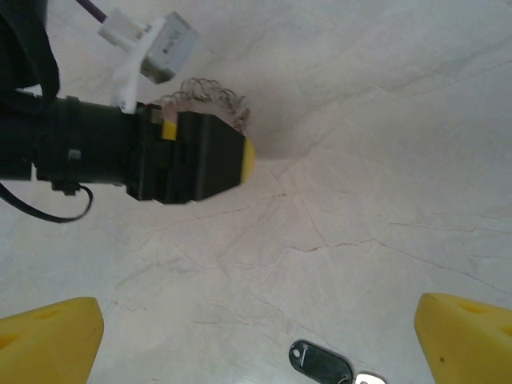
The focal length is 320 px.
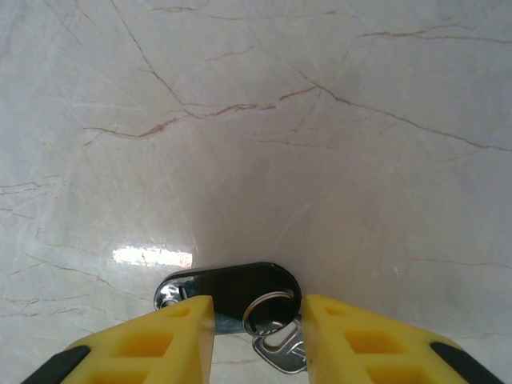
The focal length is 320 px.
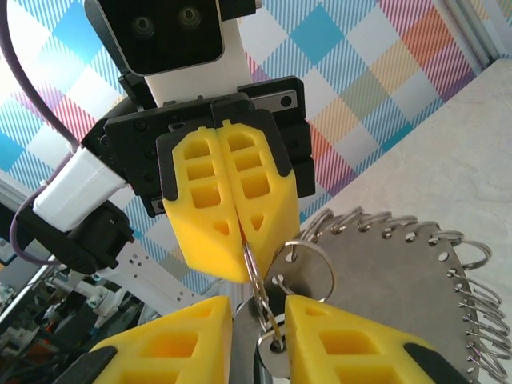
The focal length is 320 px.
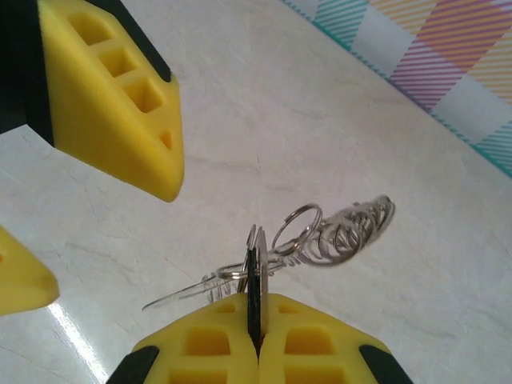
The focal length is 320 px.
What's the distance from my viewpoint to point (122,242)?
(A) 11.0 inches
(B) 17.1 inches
B
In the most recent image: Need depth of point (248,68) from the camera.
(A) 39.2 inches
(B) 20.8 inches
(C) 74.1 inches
B
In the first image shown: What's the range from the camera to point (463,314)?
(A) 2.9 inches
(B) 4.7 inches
A
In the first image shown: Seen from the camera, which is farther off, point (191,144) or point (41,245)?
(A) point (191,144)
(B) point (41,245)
B
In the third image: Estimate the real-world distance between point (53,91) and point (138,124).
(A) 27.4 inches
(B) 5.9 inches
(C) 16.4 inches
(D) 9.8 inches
A
